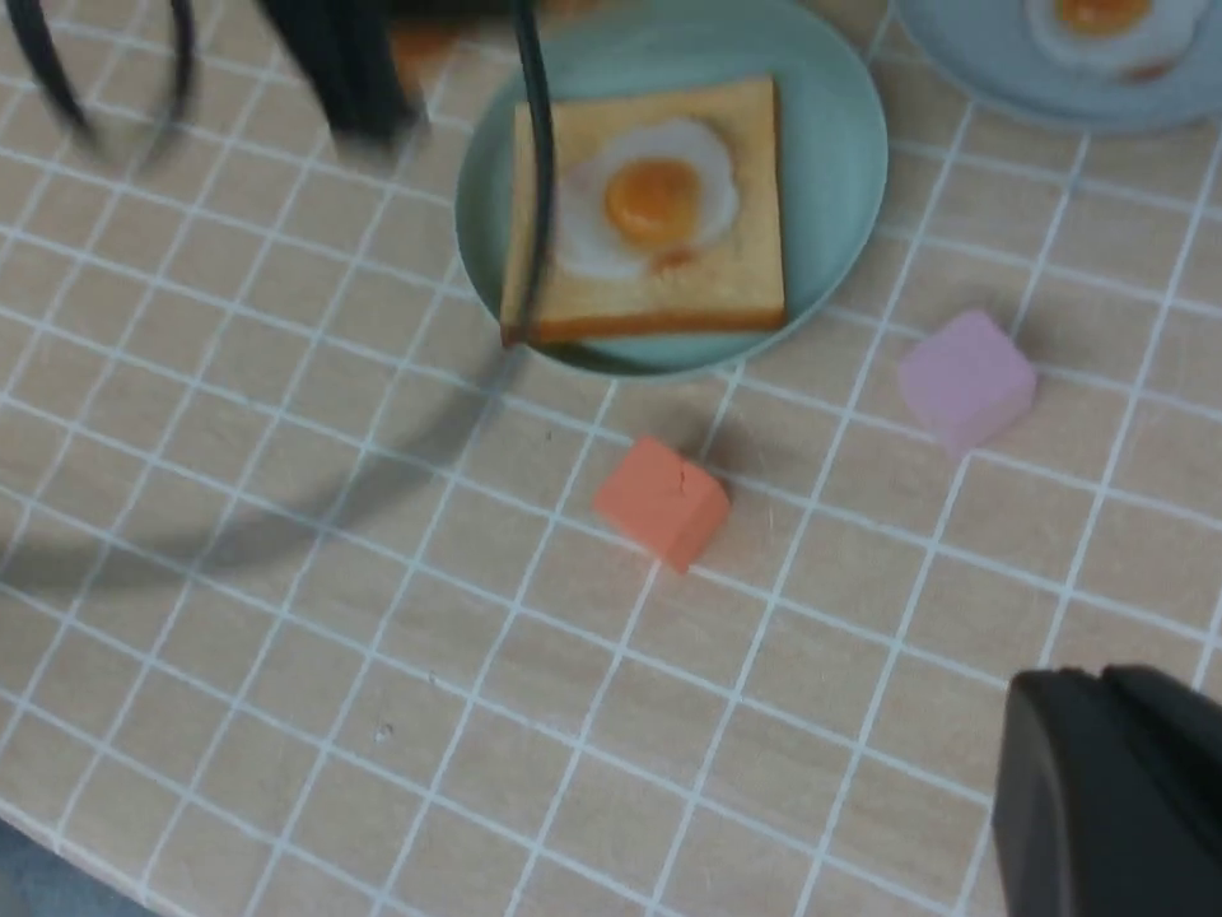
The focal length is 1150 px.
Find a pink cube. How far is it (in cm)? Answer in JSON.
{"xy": [966, 377], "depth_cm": 41.2}
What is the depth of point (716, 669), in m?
0.435
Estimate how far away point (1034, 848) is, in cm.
9.2
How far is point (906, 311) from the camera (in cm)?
46.2
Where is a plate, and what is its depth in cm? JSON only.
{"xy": [661, 46], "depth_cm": 52.3}
